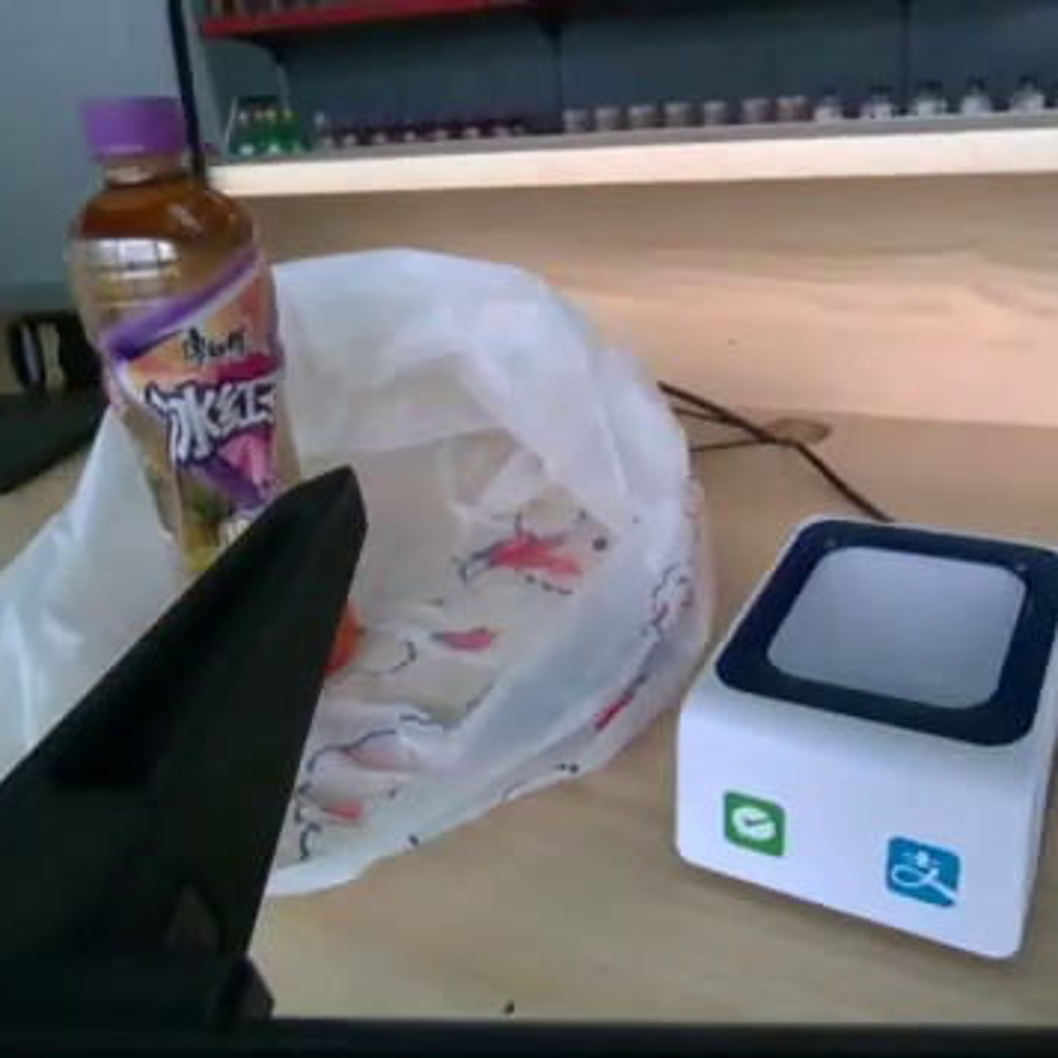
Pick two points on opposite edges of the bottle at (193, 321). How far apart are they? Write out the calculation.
True span ≈ 5.8 cm
Opposite edges: (103, 353), (271, 295)
Span in pixels = √((271 − 103)² + (353 − 295)²) = 178 px
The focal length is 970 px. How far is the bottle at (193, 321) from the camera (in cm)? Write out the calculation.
Distance = focal length × true span / span in pixels = 970 × 5.8 / 178 = 31.6 cm
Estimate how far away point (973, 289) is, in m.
0.547
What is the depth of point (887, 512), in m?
0.499
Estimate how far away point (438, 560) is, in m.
0.478
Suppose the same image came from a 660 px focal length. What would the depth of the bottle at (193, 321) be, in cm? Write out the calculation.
Distance = focal length × true span / span in pixels = 660 × 5.8 / 178 = 21.5 cm
